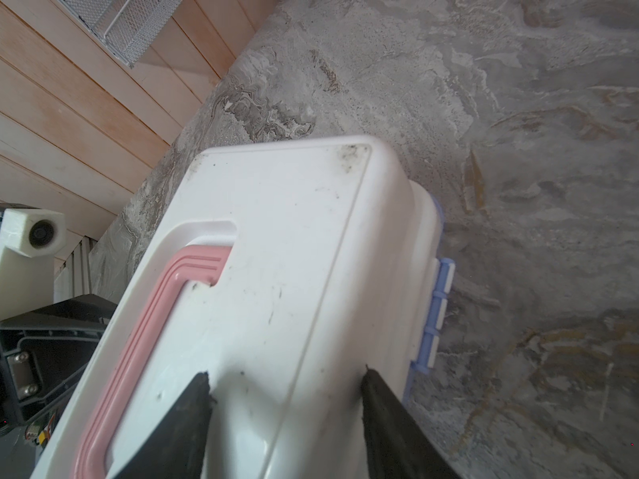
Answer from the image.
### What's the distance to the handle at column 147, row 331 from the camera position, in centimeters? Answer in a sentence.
The depth is 12.1 cm.

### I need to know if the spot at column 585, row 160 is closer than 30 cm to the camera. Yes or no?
yes

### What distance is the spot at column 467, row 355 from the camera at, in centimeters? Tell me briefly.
Estimated at 17.6 cm.

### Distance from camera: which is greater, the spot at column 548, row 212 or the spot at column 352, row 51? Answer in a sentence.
The spot at column 352, row 51 sits farther back.

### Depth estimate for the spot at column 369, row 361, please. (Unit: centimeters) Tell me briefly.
About 9.5 cm from the camera.

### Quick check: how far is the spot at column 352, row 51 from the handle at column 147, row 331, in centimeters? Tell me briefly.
Estimated: 37.6 cm.

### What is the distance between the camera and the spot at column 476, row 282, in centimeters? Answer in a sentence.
That's 19.0 cm.

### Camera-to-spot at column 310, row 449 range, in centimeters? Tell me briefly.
Maybe 7.5 cm.

